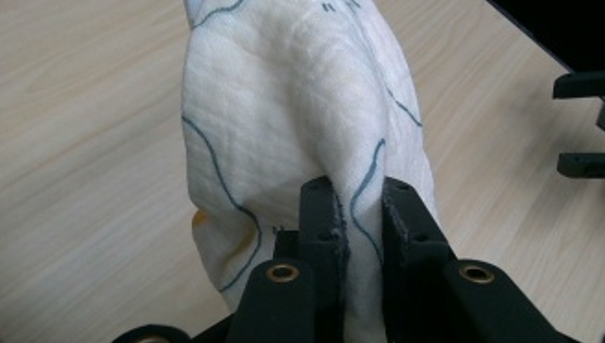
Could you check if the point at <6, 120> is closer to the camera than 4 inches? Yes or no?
No

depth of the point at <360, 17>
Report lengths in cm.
11.9 centimetres

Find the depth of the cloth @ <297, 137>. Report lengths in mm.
103 millimetres

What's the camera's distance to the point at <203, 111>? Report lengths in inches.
4.1 inches

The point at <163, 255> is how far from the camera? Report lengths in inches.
9.5 inches

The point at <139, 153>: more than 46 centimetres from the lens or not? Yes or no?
No

